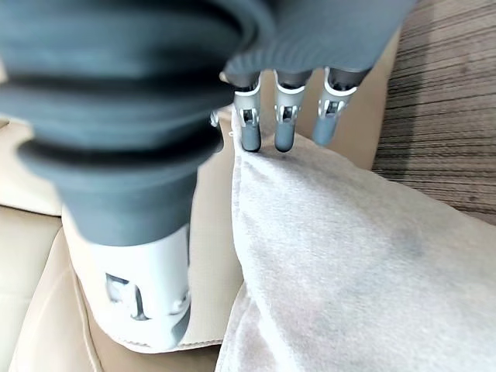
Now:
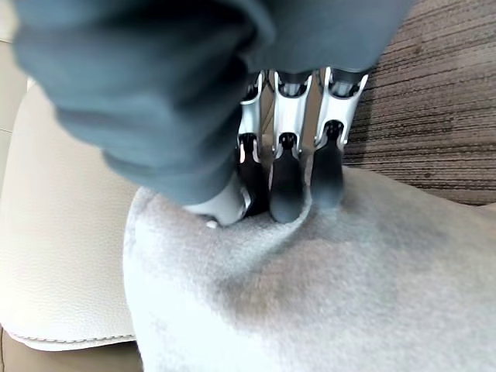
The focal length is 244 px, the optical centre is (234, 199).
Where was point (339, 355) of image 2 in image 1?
out of view
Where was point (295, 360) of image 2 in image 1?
out of view
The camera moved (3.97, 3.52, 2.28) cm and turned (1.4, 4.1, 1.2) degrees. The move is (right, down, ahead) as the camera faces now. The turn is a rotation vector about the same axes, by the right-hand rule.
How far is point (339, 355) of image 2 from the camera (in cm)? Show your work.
In image 1: out of view, so can't triangulate
Depth ≈ 9.3 cm
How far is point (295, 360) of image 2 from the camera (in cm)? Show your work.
In image 1: out of view, so can't triangulate
Depth ≈ 9.2 cm
